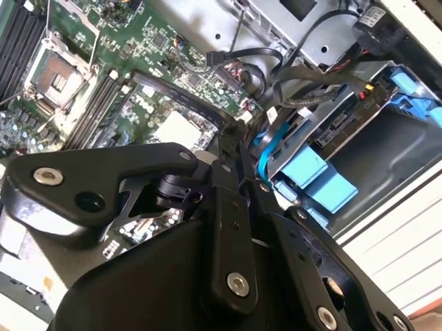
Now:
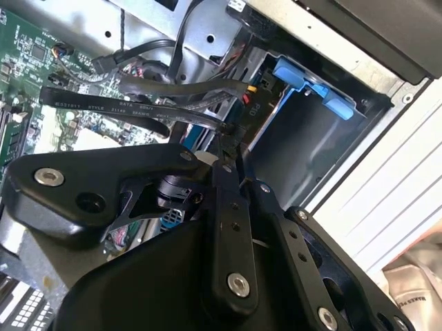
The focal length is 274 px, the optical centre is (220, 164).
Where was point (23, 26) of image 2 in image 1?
[154, 18]
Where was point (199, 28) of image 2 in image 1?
[318, 39]
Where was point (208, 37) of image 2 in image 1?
[323, 48]
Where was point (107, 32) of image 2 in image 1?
[217, 35]
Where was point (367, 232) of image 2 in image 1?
[406, 270]
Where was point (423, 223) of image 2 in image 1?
out of view
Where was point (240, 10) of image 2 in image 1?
[371, 26]
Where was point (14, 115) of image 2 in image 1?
[124, 87]
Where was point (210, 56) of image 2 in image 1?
[320, 64]
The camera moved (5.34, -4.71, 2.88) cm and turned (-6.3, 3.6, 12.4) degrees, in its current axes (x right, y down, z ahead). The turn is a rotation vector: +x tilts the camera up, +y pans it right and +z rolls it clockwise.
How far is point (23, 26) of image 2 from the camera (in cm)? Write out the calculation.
In image 1: (154, 18)
Lens distortion: small
Corrected for the turn = (154, 18) rotated by (6.3, -3.6, -12.4) degrees = (94, -5)
Shift in x = 94 - 23 = 71 px
Pixels from centre = 94 - 220 = -126 px
Depth = (focal length × move right - pixels from centre × move ahead) / shift = (274 × 5.34 - (-126) × 2.88) / 71 = (1463.16 - (-362.88)) / 71 = 1826.04 / 71 = 25.7 cm
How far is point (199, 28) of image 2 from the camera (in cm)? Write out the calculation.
In image 1: (318, 39)
Lens distortion: small
Corrected for the turn = (318, 39) rotated by (6.3, -3.6, -12.4) degrees = (271, -14)
Shift in x = 271 - 199 = 72 px
Pixels from centre = 271 - 220 = 51 px
Depth = (focal length × move right - pixels from centre × move ahead) / shift = (274 × 5.34 - 51 × 2.88) / 72 = (1463.16 - 146.88) / 72 = 1316.28 / 72 = 18.3 cm
